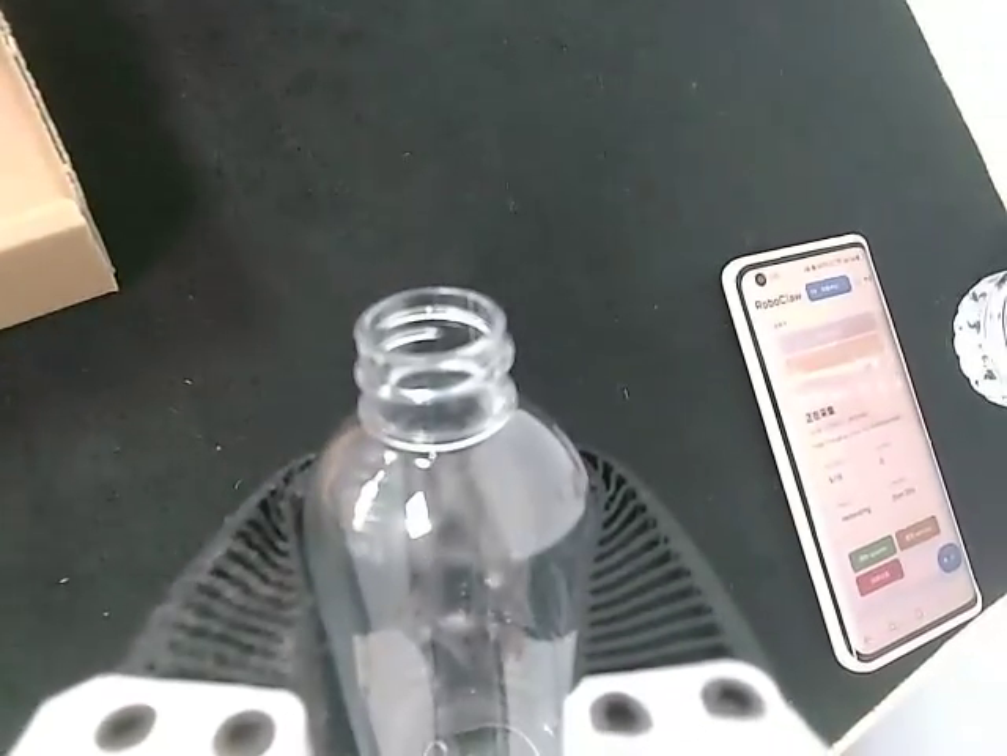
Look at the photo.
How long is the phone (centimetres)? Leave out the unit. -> 16.0
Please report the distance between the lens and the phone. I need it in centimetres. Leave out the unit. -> 27.6
